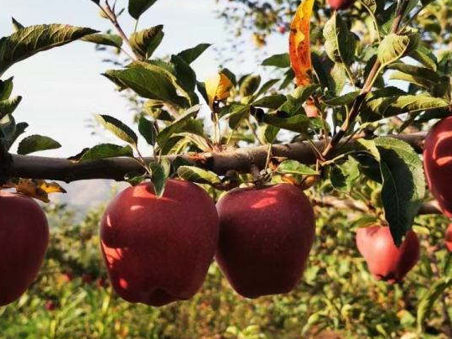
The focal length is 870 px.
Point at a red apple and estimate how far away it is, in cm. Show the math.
Pixel: (159, 242)
Edges: (129, 302), (189, 182)
Span in pixels = sqrt((189 - 129)**2 + (302 - 182)**2) = 134 px
True span ~ 9.2 cm
Depth = focal length * true span / span in pixels = 870 * 9.2 / 134 = 59.7 cm
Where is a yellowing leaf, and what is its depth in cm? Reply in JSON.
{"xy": [302, 39], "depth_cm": 58.6}
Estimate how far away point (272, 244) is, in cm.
61.4
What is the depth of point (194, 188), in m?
0.609
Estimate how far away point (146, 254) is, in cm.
59.7
